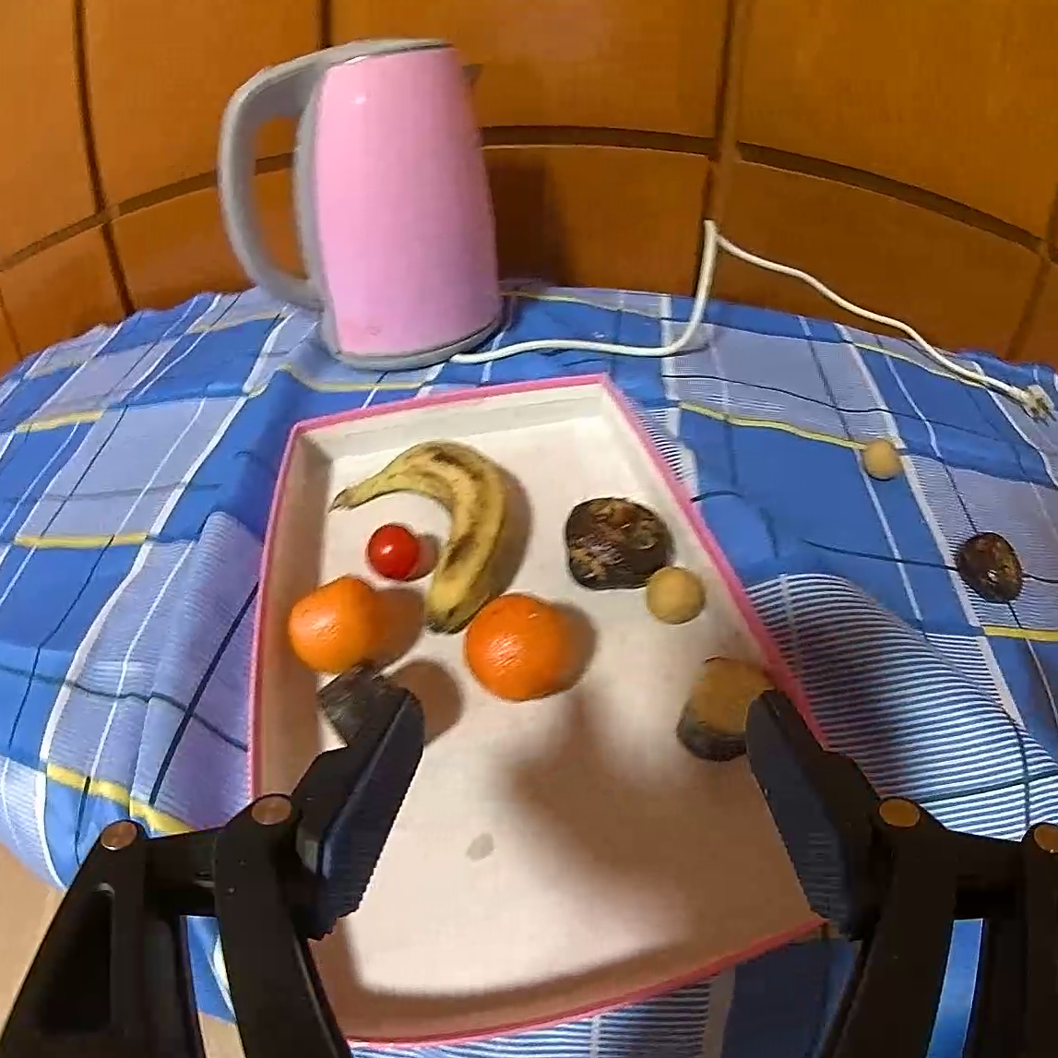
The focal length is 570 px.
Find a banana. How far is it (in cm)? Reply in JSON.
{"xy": [451, 473], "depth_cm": 26.6}
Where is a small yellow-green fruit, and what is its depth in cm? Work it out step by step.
Location: (671, 594)
Endpoints: (646, 595), (705, 595)
Size in the image = 705 - 646 = 59 px
Actual size ≈ 2.5 cm
Depth = focal length · actual size / size in the image = 570 · 2.5 / 59 = 24.2 cm
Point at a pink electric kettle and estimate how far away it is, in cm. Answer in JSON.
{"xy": [395, 219], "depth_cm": 31.2}
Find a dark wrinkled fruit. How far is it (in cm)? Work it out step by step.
Location: (615, 540)
Endpoints: (567, 545), (671, 539)
Size in the image = √((671 - 567)² + (545 - 539)²) = 104 px
Actual size ≈ 4.5 cm
Depth = focal length · actual size / size in the image = 570 · 4.5 / 104 = 24.7 cm
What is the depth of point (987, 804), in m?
0.162
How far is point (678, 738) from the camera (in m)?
0.202
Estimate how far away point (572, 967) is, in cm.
14.3
